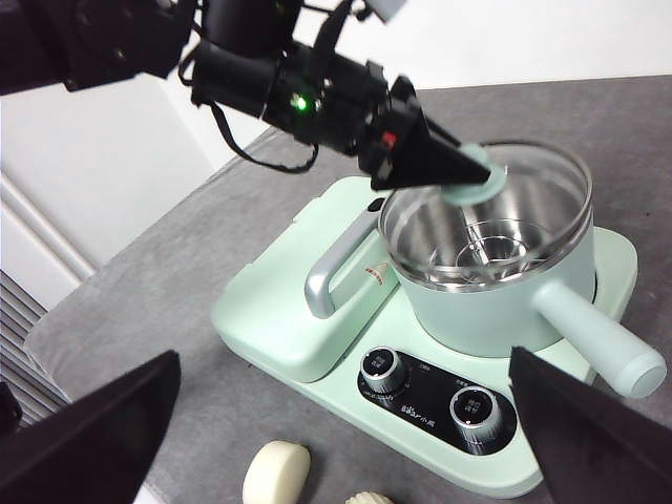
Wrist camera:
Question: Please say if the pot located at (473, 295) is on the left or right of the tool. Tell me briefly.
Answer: Right, that's it.

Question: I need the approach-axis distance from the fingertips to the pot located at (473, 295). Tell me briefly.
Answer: Roughly 186 millimetres ahead of the tips.

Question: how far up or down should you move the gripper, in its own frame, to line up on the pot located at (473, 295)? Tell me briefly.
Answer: The gripper should go 74 millimetres down.

